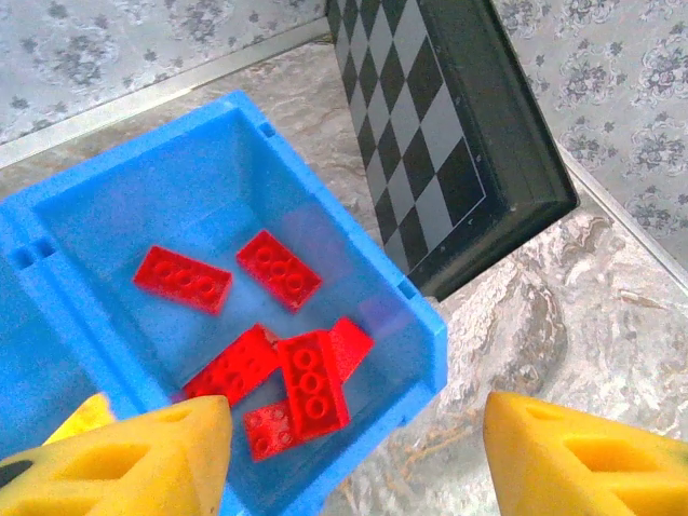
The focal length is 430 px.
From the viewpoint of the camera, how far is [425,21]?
26.5 centimetres

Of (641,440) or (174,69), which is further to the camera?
(174,69)

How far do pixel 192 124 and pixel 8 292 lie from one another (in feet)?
0.505

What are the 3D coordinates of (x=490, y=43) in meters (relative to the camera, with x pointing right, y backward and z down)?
(0.087, -0.247, -0.126)

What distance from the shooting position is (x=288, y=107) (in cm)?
42.6

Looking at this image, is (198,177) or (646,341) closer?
(198,177)

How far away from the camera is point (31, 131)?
371mm

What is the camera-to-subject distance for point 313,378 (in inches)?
11.13

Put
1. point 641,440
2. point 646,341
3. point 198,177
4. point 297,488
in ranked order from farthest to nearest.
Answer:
point 646,341, point 198,177, point 297,488, point 641,440

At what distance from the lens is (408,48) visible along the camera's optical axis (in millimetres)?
292

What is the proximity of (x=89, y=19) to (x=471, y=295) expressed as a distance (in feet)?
1.280

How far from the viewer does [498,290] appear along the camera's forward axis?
0.391 metres

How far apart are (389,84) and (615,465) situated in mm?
314

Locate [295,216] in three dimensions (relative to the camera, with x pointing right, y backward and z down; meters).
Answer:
(-0.034, -0.302, -0.029)

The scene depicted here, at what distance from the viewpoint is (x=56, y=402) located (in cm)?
28.7

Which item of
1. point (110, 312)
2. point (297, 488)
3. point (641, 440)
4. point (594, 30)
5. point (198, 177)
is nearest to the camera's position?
point (641, 440)

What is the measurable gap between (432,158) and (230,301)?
0.188m

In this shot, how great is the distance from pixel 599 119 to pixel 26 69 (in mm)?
567

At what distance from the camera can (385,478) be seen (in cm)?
31.2

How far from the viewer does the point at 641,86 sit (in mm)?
434

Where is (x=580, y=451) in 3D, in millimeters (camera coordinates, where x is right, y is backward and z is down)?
(39, -69, 32)

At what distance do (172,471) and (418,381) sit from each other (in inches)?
9.47

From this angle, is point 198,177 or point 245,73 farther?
point 245,73
